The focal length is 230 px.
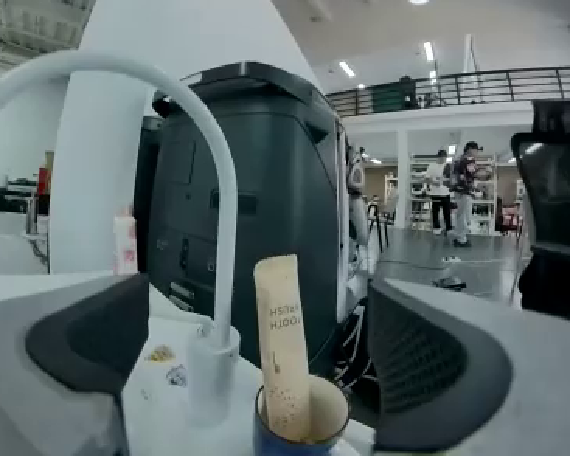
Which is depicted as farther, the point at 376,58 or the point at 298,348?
the point at 376,58

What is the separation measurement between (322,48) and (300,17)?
1.02 metres

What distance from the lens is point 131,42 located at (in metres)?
0.49

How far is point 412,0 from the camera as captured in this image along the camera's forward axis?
2.88 metres

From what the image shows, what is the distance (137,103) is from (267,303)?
2.387ft

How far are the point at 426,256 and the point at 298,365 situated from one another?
3.20m

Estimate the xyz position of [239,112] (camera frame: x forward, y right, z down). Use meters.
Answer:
(0.495, -0.104, -0.269)

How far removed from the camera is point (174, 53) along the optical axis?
121.5 cm

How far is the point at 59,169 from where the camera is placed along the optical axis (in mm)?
453

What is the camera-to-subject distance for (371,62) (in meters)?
4.69

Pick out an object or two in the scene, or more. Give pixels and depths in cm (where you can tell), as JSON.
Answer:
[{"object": "toothbrush", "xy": [281, 346], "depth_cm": 20.5}, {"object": "cup", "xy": [297, 439]}]

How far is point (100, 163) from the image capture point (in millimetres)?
536

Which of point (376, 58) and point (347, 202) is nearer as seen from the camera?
point (347, 202)

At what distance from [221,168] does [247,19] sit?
259.5 centimetres

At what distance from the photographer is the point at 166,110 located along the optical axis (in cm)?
63.4

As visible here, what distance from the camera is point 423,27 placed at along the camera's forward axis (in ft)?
11.56

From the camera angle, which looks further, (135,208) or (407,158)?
(407,158)

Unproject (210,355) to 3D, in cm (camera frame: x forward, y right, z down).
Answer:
(22.0, -6.9, 12.8)
